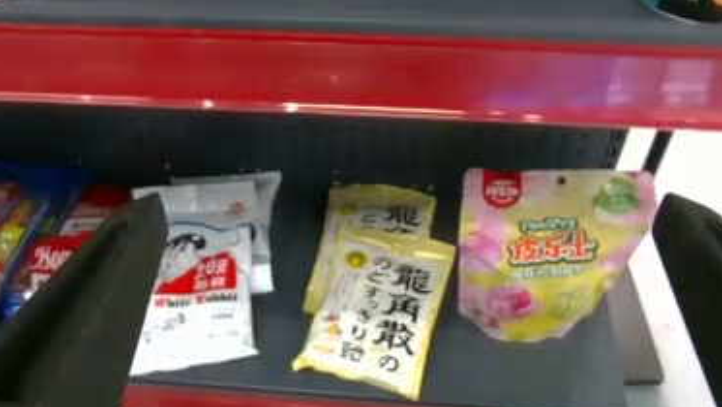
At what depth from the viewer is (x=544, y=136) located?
0.757 meters

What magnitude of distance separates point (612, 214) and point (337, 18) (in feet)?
1.162

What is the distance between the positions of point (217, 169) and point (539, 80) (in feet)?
1.917

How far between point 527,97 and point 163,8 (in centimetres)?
19.2

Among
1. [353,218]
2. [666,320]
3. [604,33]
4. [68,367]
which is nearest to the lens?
[68,367]

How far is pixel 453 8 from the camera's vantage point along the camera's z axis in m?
0.327

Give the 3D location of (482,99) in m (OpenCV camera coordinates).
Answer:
(0.062, -0.051, 0.325)

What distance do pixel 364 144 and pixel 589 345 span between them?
0.346m

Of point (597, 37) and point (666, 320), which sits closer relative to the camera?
point (597, 37)

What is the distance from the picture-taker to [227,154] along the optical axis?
32.11 inches

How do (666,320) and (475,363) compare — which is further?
(666,320)

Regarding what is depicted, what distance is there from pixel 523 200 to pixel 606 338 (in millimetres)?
223

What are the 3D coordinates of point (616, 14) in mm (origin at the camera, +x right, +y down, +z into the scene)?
(126, -92, 319)

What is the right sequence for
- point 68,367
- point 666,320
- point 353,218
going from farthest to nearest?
point 666,320 → point 353,218 → point 68,367

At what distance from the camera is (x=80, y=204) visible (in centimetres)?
82.0

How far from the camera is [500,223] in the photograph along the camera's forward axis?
1.911 ft

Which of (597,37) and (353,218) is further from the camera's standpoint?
(353,218)

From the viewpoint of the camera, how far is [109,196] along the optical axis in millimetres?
828

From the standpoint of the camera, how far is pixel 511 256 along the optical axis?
60.2 cm

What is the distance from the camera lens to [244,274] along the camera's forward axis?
69.2cm

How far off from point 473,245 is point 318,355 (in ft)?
0.639

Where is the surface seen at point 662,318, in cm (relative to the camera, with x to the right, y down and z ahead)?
(60.4, 23.2, 126.3)

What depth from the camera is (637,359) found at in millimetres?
1198
